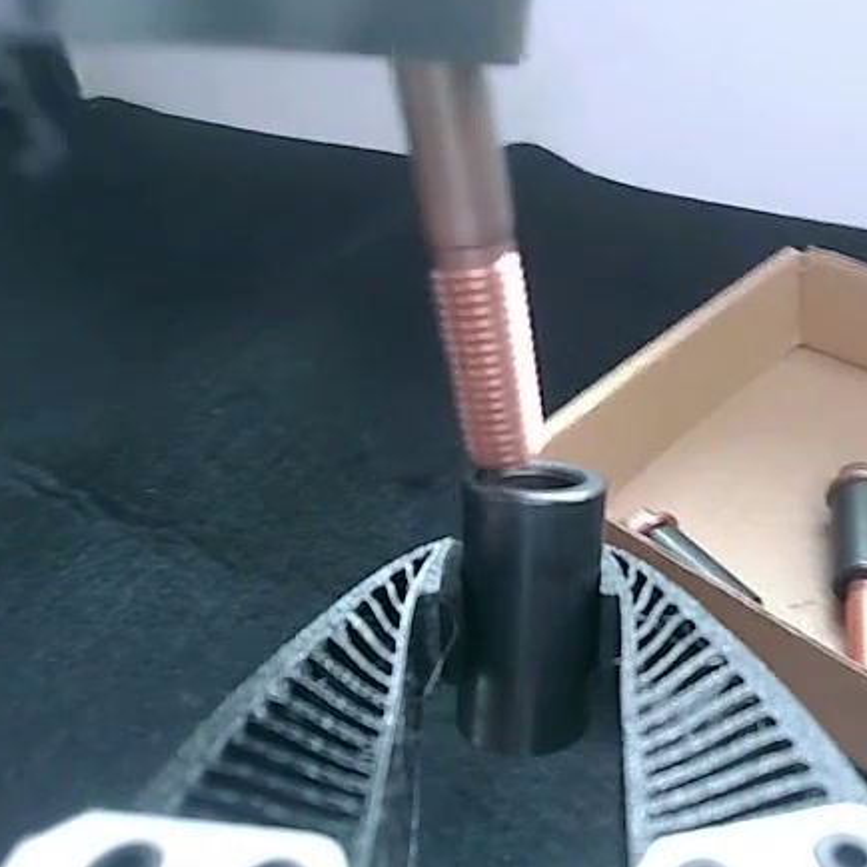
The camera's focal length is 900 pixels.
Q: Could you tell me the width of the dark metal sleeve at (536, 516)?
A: Somewhere near 1.9 cm.
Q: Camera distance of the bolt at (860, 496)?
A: Depth: 27.5 cm.
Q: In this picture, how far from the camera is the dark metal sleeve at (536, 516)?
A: Looks like 11.6 cm.
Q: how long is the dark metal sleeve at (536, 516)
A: That's around 4.0 cm.
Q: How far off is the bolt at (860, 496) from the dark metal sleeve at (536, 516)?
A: About 18.7 cm, straight-line.
